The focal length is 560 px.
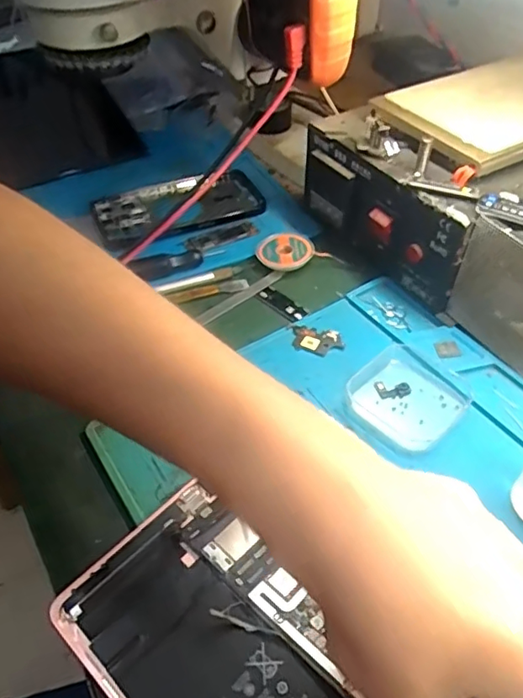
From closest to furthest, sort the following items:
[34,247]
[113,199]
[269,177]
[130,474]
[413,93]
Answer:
[34,247]
[130,474]
[413,93]
[113,199]
[269,177]

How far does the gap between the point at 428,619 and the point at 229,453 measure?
7.2 centimetres

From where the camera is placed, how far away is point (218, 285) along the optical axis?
0.430 m

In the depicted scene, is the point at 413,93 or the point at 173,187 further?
the point at 173,187

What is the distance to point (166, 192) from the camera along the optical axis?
0.509m

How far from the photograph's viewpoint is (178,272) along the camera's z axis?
433 millimetres

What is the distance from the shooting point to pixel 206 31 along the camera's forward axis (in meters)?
0.449

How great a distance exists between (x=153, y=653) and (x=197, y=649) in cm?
2.0

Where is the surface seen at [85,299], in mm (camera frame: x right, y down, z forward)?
(-54, -15, 172)

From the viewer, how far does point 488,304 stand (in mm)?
365

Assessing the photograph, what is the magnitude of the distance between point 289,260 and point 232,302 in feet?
0.191

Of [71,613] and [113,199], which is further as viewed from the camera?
[113,199]

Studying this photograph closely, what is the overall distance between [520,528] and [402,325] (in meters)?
0.155

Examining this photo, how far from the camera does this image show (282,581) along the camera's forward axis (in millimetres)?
271

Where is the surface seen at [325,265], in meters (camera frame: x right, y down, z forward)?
(0.050, -0.066, 0.438)

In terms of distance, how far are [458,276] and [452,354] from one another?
0.171 ft

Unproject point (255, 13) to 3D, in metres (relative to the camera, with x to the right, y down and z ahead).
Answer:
(-0.004, -0.222, 0.370)

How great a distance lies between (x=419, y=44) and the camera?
0.608 m

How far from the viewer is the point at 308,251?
17.46 inches

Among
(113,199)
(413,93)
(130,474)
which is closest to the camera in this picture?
(130,474)

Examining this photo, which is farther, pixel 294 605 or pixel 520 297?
pixel 520 297

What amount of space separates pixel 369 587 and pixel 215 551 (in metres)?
0.142

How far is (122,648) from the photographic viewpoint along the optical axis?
25.2 centimetres
